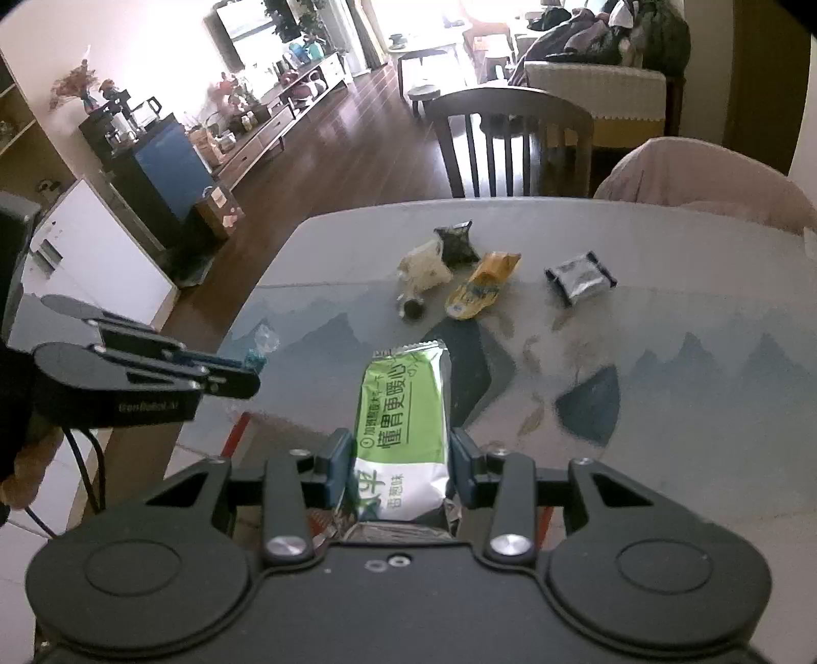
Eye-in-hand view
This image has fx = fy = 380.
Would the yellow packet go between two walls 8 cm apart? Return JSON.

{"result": true}

